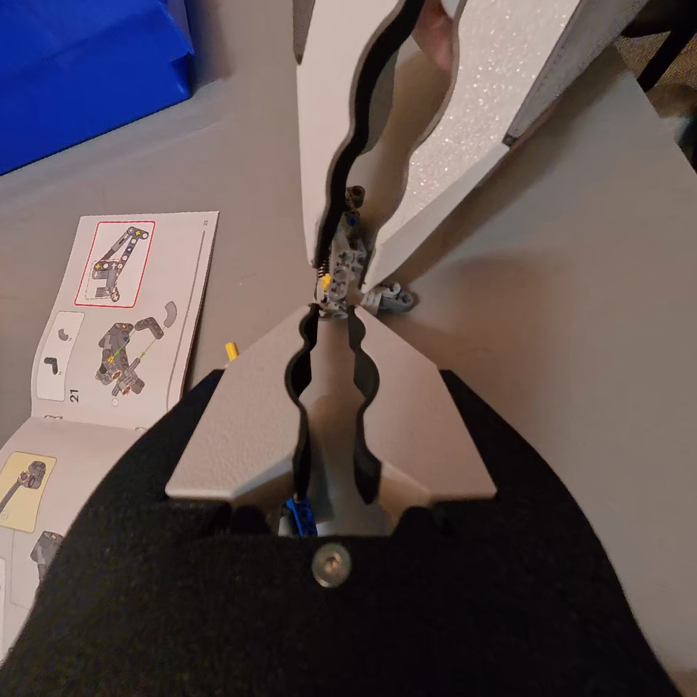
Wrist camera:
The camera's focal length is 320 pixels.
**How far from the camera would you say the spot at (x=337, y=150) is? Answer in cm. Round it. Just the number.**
11

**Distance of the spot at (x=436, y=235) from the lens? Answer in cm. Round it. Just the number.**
17

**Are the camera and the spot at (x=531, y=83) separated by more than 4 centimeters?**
Yep.

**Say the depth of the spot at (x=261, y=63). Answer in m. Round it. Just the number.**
0.21

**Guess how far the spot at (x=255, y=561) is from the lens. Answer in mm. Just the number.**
50

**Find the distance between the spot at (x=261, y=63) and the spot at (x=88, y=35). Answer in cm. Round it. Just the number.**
10

